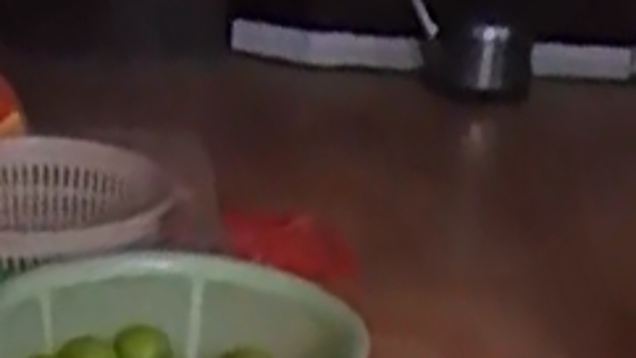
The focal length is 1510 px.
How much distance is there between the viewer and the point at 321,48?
2988 mm

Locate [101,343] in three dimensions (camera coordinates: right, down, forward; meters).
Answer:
(-0.142, 0.108, 0.989)

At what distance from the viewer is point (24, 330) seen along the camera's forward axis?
0.96 m

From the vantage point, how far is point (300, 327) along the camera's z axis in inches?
39.23

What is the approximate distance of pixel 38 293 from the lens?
0.98 m

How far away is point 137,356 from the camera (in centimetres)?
98.1

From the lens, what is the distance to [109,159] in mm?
1215

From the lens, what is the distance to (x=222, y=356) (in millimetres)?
994

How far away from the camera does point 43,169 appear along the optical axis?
3.930 feet

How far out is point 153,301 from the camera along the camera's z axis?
1.00 m
